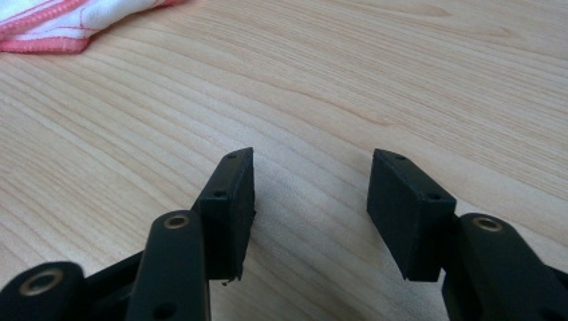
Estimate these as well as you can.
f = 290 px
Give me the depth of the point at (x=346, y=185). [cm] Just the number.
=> 11.4
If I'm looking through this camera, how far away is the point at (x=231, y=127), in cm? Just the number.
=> 12.8
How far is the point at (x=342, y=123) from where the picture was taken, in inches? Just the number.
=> 5.1
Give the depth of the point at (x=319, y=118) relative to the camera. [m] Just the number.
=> 0.130
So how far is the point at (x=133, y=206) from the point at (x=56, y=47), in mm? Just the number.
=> 105
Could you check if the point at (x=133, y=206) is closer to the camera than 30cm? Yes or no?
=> yes
